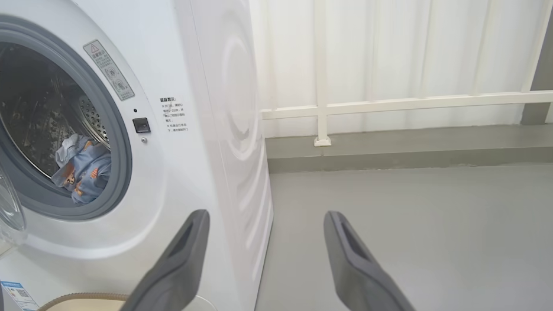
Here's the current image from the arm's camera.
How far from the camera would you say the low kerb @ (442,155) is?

1199 mm

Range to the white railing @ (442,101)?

1287 mm

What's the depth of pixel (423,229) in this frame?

865 mm

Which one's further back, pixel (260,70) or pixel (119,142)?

Pixel (260,70)

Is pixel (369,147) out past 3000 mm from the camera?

No

